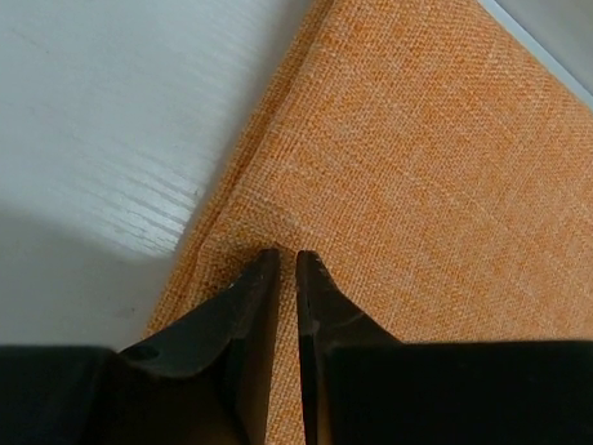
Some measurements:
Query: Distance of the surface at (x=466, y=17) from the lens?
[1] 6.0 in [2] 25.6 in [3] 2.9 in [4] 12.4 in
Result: [1] 6.0 in
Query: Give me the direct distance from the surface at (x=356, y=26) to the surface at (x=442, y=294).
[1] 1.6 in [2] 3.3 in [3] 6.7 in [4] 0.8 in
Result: [2] 3.3 in
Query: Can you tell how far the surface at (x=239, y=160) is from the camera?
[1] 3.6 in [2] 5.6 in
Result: [2] 5.6 in
